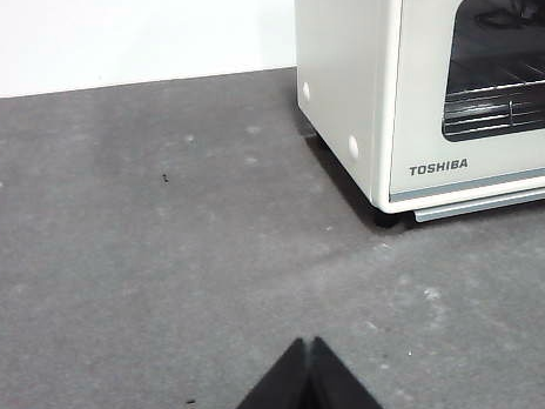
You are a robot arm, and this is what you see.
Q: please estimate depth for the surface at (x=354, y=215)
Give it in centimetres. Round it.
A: 40
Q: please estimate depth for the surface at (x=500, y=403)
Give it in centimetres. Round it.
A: 25
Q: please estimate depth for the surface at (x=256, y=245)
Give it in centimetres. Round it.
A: 38
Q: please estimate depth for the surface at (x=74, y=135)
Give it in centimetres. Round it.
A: 57
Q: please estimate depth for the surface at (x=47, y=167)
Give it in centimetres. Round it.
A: 51
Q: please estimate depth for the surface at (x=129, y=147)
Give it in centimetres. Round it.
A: 53
